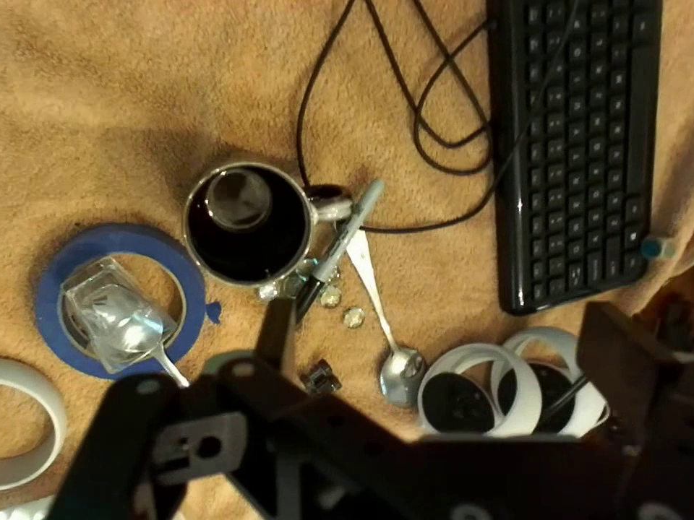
1. I want to know how far the keyboard at (x=572, y=152) is from the camera. Give it in centimetres.
Close to 41.3cm.
2. The spoon at (x=401, y=375) is how far from the camera, in centimetres?
Approximately 44.1cm.
3. Checking: how far is point (x=483, y=172) from my camera right now, in centimetres?
It's roughly 41.5cm from the lens.
4. Point (x=132, y=335) closer than point (x=113, y=421)? Yes or no?
no
5. Give me the range from the camera to point (x=100, y=131). Give it in centimetres.
Close to 34.2cm.
6. Tell me if point (x=288, y=92) is nearer to the camera than 70cm. Yes or no?
yes
7. Estimate depth: point (x=233, y=264). Give it in centimetres.
Its depth is about 33.8cm.
8. Along the viewing direction, how far away is point (x=208, y=149), in centimetres?
Looks like 36.0cm.
